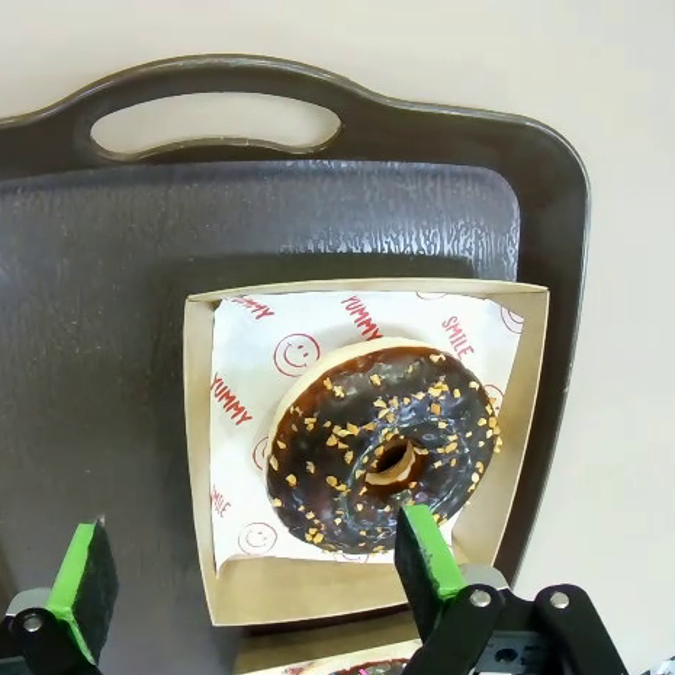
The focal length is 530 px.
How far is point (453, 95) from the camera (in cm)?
18.6
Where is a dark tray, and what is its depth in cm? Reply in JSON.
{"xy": [25, 262], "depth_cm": 18.6}
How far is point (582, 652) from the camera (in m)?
0.075
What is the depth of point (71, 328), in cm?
19.7
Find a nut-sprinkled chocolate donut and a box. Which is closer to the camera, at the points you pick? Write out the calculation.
Nut-sprinkled chocolate donut: at (386, 427), depth: about 18.1 cm
Box: at (254, 591), depth: about 21.6 cm
Comparison: 18.1 < 21.6
Answer: nut-sprinkled chocolate donut
